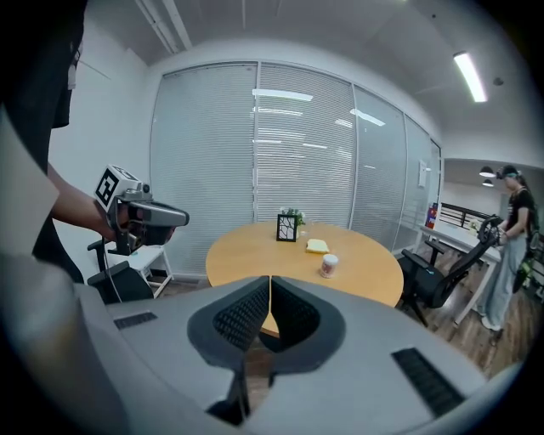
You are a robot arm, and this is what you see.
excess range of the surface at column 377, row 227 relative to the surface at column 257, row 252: 896 mm.
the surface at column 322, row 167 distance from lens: 1232 mm.
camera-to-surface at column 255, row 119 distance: 1038 mm.
